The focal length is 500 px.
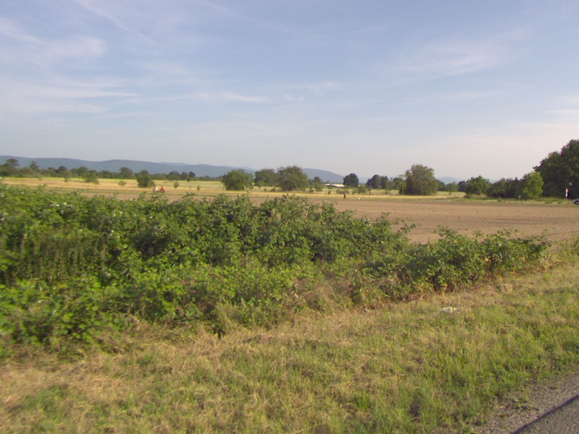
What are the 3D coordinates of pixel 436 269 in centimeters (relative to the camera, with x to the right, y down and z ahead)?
(270, 92, 892)

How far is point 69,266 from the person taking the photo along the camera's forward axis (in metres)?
11.4

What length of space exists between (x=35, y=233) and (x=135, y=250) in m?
2.55

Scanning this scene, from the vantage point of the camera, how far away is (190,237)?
12930 millimetres

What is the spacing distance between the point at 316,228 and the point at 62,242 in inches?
236

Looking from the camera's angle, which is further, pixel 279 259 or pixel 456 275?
pixel 279 259

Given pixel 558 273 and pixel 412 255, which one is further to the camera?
pixel 412 255

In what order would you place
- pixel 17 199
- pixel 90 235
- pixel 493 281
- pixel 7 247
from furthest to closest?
1. pixel 17 199
2. pixel 7 247
3. pixel 90 235
4. pixel 493 281

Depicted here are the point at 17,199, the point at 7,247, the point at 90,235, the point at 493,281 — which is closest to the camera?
the point at 493,281

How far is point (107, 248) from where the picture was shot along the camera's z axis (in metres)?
11.7

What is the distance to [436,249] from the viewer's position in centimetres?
949

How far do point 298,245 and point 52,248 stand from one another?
18.9ft

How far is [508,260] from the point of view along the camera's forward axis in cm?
1032

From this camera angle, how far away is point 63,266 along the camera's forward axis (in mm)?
11106

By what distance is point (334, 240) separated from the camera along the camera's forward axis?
12842mm

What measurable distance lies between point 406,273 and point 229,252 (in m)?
3.94

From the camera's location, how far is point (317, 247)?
12.6 meters

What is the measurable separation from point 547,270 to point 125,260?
9.54 metres

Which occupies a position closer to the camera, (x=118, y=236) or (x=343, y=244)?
(x=118, y=236)

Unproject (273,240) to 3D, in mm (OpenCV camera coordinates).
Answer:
(-362, 551, 12091)

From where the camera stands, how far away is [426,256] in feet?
30.4

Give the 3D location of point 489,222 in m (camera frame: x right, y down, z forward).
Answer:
(13.20, 0.36, 31.65)

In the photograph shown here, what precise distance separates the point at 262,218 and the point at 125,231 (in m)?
3.89
